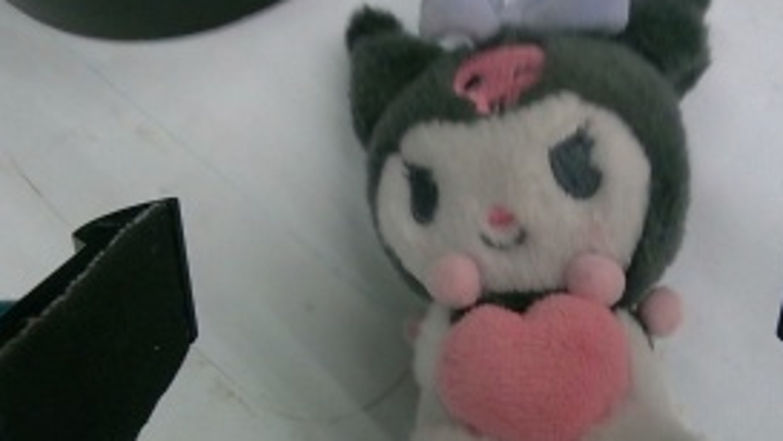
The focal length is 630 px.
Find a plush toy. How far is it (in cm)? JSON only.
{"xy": [517, 104], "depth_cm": 10.9}
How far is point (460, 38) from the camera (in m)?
0.127
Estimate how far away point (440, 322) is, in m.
0.107
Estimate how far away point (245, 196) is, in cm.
16.4
